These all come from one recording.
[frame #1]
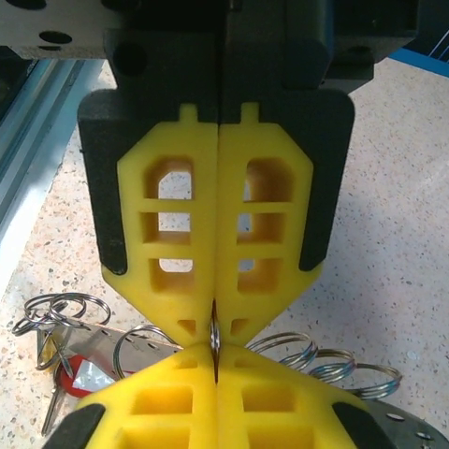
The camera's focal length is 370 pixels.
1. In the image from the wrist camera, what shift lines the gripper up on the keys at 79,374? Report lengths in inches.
Translate 3 inches left and 3 inches down.
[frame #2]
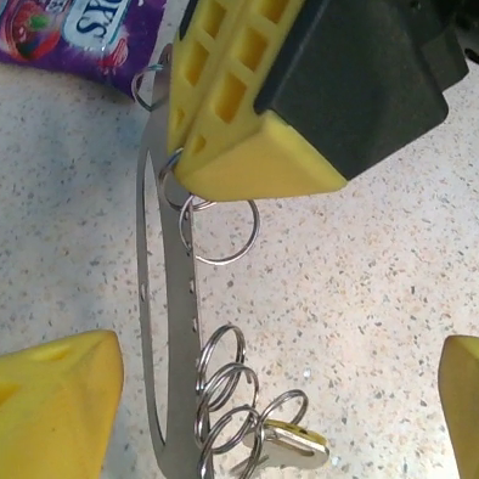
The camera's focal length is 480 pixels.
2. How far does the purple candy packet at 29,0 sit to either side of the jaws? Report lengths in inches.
It comes to 7 inches left.
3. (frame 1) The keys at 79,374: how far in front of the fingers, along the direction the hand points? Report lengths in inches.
That'd be 3 inches.
